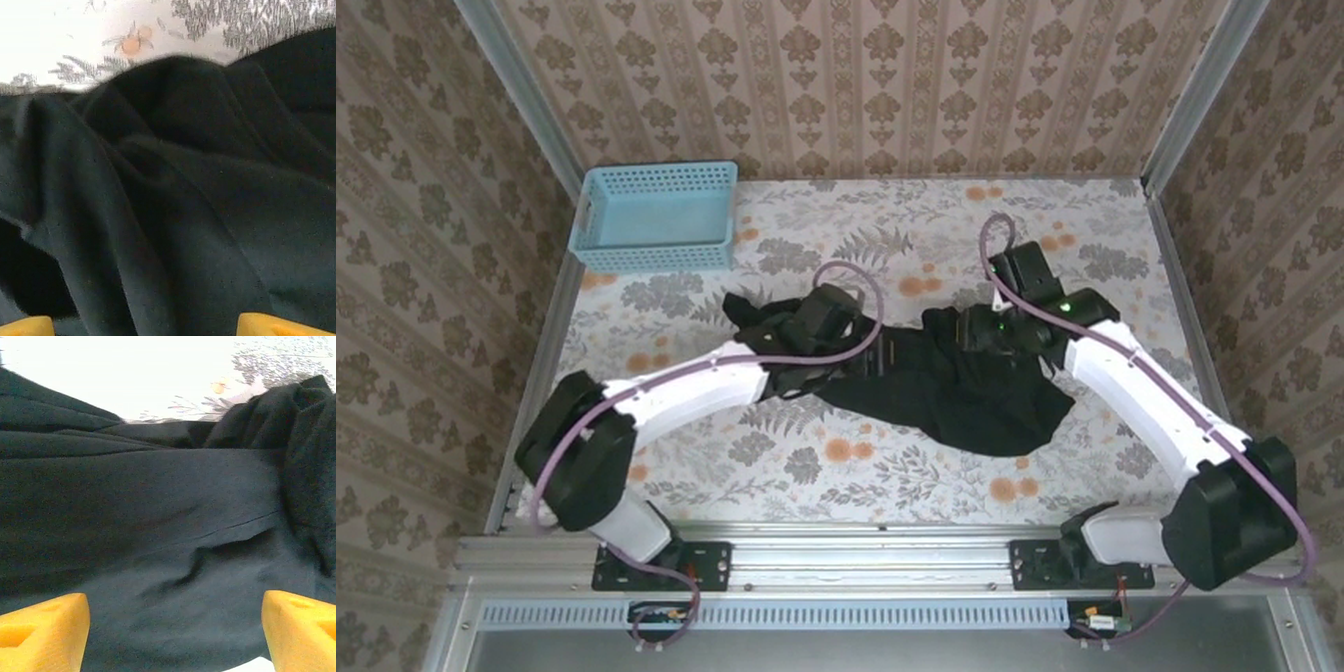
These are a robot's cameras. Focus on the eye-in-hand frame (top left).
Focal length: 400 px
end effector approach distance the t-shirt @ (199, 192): 5.8 centimetres.
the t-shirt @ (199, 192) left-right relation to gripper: Right.
